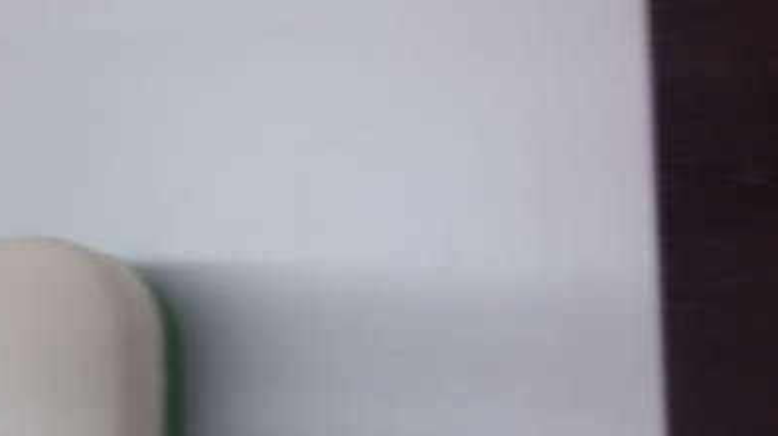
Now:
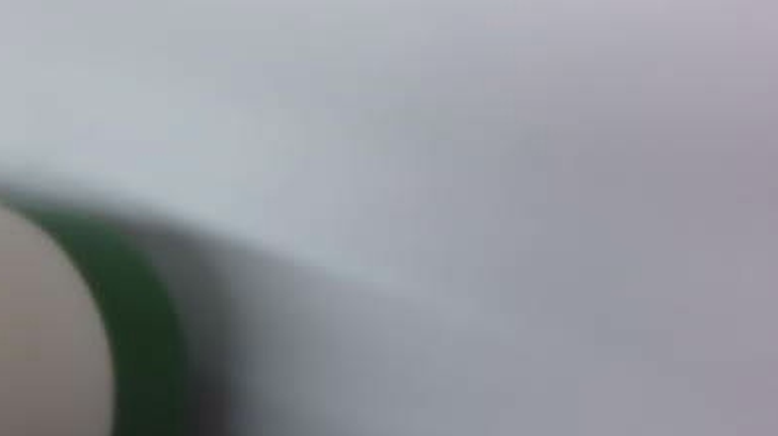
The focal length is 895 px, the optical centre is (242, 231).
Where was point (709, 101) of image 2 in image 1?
out of view
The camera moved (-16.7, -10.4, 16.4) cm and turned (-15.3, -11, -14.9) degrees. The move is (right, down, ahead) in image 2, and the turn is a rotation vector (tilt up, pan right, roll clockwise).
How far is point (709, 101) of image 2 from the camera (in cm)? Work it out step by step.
Match in image 1: out of view, so can't triangulate
Depth by eye ≈ 10.8 cm
